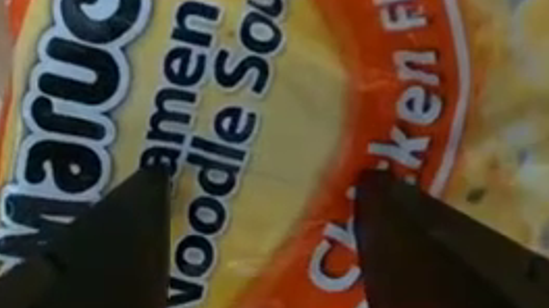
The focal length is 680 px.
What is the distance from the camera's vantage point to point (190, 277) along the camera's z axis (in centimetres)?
10.7

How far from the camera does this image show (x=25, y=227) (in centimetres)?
10.0

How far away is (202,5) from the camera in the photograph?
0.093 m

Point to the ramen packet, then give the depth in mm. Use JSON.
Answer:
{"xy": [265, 34], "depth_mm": 96}

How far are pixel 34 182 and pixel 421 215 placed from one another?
2.17 inches

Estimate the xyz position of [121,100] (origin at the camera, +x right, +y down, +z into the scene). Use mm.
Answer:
(-22, -8, 96)

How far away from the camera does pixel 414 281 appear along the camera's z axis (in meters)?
0.087

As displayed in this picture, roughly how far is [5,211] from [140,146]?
2.3cm

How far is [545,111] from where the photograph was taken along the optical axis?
9.8cm

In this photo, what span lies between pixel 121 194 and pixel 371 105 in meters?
0.038

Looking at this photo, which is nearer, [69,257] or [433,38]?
[69,257]

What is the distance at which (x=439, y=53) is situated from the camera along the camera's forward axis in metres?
0.095

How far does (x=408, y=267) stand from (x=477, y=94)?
0.087ft

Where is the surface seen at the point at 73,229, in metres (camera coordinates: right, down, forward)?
(-0.024, 0.009, 0.079)

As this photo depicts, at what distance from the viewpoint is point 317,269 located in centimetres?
11.0

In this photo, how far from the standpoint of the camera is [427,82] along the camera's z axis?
9.7cm
